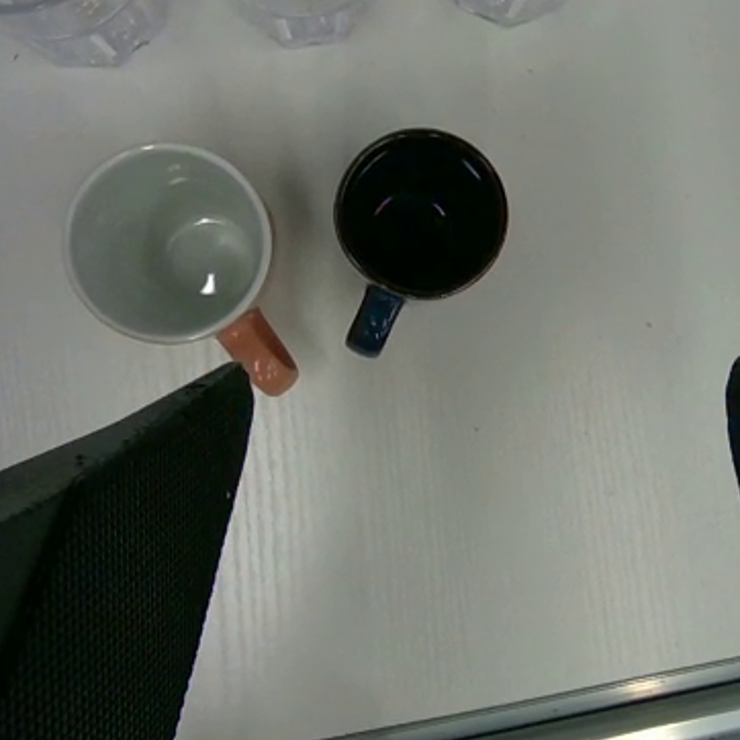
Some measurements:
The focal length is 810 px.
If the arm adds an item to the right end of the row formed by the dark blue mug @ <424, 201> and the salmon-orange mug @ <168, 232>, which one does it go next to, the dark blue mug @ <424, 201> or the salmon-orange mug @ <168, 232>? the dark blue mug
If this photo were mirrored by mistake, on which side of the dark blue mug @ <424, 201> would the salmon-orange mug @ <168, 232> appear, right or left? right
